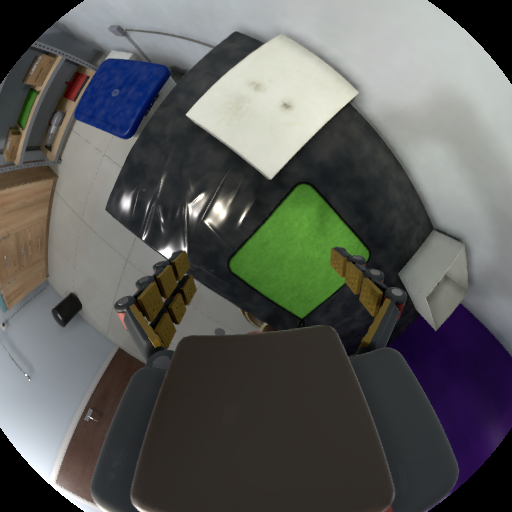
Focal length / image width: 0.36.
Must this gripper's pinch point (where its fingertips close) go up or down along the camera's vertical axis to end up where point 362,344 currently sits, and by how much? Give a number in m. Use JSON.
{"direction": "down", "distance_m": 0.031}

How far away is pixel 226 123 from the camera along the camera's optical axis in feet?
0.93

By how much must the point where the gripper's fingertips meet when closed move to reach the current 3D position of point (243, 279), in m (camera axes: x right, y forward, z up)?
(-0.037, 0.310, -0.054)

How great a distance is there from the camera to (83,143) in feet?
2.71

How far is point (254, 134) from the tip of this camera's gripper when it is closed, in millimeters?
265

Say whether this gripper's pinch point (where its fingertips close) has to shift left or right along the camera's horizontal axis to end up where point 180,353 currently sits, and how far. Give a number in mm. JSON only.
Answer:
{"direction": "left", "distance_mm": 18}

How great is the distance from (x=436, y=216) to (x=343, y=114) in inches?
16.64

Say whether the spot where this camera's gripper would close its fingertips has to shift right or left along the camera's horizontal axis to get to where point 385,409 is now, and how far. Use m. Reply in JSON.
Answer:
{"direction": "right", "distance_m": 0.026}

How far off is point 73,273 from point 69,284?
0.836 feet

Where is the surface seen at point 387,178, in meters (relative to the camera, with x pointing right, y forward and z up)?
(0.347, 0.374, 0.204)

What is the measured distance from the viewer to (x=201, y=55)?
0.41 metres

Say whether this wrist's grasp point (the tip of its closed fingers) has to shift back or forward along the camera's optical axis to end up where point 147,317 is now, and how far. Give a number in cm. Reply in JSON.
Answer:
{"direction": "back", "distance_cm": 7.3}

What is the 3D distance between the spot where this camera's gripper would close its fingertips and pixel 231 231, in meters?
0.28

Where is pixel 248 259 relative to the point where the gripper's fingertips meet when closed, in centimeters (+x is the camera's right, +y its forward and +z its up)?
(-2.3, 28.9, -0.1)

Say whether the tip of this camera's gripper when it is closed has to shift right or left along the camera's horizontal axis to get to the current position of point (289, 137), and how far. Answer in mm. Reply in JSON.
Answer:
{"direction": "right", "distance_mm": 59}

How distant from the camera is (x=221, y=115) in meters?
0.28

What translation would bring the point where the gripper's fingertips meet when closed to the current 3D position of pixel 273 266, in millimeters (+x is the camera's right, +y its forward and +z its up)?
(40, 297, -19)

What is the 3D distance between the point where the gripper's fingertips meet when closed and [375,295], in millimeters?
102

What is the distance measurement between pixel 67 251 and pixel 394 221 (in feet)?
7.96

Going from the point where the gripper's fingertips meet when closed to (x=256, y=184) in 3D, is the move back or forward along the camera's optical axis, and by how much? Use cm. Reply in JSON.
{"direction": "forward", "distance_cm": 22.2}
